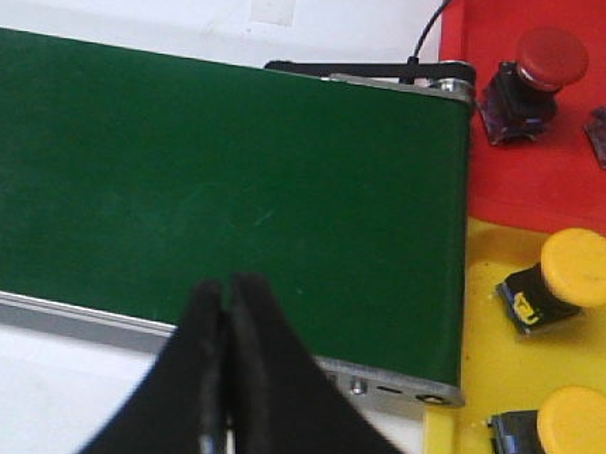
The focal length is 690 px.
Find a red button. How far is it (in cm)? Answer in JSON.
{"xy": [553, 57], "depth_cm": 37.2}
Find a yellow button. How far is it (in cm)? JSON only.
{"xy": [584, 430], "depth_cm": 28.5}
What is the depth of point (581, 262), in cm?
31.9
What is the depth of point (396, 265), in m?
0.326
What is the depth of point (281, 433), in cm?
7.0
